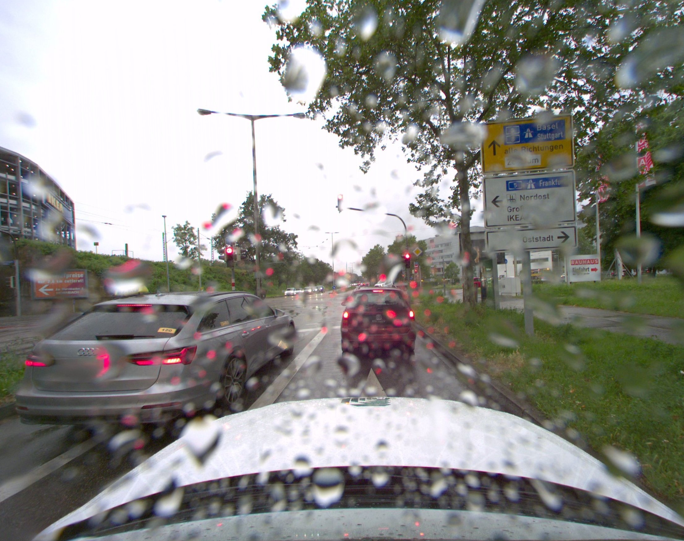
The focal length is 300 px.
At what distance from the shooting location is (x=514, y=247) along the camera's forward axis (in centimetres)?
655

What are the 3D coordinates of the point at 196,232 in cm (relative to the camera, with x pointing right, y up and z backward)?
(-1960, 502, -4256)

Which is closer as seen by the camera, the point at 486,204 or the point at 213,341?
the point at 213,341

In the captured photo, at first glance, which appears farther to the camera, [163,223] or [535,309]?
[163,223]

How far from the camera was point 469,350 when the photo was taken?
6.75 m

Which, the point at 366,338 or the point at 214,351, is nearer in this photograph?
the point at 214,351

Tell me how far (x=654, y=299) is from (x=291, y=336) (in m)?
13.8

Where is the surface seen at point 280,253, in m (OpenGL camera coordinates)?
(-13.70, 3.78, -69.21)

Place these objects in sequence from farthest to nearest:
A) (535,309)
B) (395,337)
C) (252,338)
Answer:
1. (535,309)
2. (252,338)
3. (395,337)

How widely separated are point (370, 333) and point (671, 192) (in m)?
41.4

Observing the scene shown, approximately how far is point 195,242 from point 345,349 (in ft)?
157

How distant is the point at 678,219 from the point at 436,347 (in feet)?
142

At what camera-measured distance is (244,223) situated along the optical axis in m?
66.6

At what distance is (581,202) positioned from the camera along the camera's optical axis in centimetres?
613

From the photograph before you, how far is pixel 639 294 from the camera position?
12598 millimetres

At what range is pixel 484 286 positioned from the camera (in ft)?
22.1

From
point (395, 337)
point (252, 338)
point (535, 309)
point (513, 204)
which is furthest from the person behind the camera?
point (535, 309)

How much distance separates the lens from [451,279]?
23.0 feet

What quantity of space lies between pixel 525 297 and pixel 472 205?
14.9m

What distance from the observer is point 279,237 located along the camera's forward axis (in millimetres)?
69207

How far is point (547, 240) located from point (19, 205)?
8626 centimetres

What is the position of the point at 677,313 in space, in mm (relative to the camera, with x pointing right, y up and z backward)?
(10443, -1327, -8581)

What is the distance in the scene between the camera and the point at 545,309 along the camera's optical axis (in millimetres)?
12082
